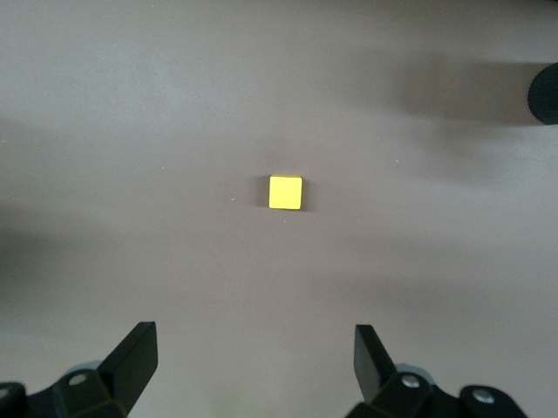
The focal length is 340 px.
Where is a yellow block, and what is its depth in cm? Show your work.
Pixel: (285, 187)
Endpoints: (284, 208), (286, 176)
Size in the image = √((286 - 284)² + (208 - 176)²) = 32 px
True size ≈ 5.1 cm
Distance from the camera = focal length × true size / size in the image = 340 × 5.1 / 32 = 54.2 cm
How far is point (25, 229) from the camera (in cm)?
60.2
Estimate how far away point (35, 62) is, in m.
0.549
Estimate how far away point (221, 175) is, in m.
0.575
